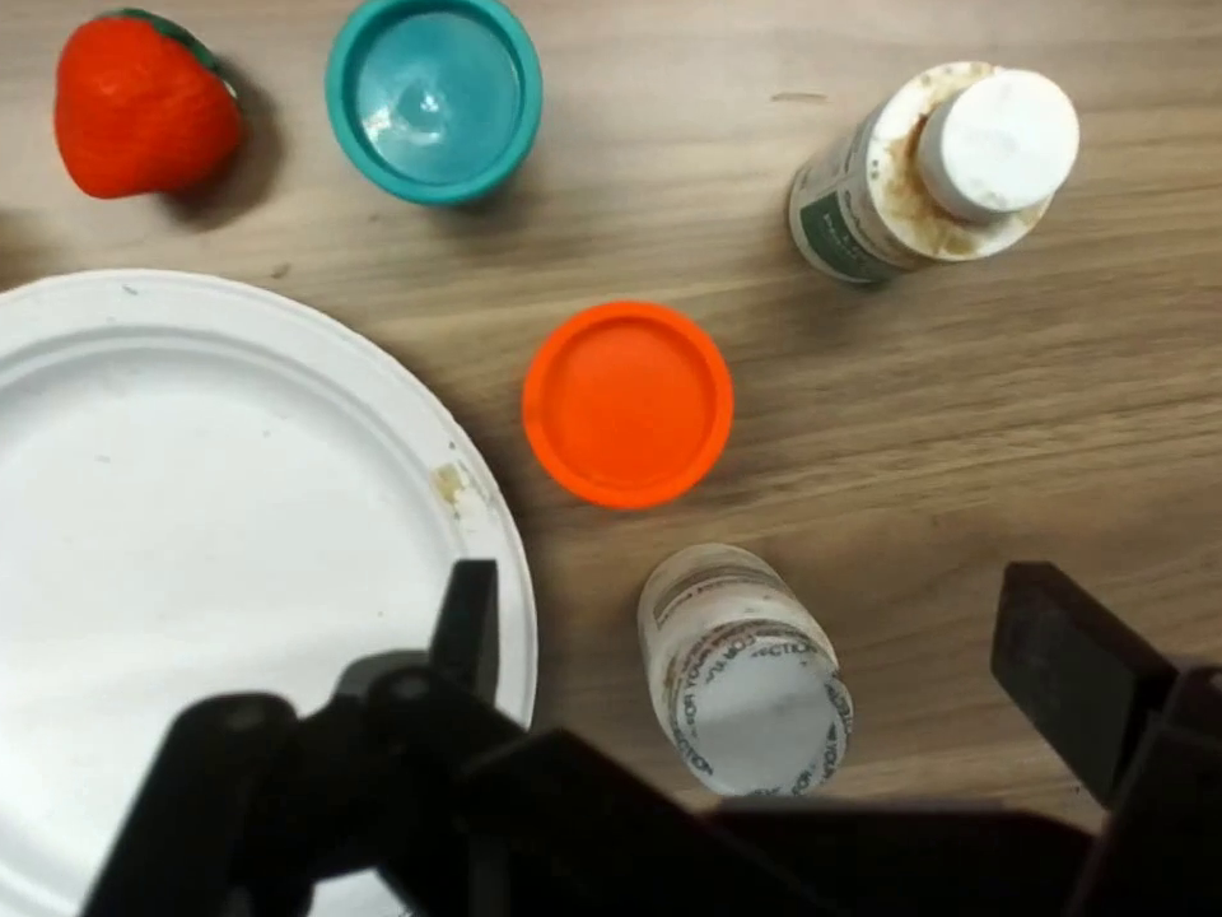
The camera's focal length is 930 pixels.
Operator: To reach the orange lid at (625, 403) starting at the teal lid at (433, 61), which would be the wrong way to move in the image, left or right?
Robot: left
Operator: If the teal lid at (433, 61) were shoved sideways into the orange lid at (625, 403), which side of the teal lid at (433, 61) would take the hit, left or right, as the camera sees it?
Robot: right
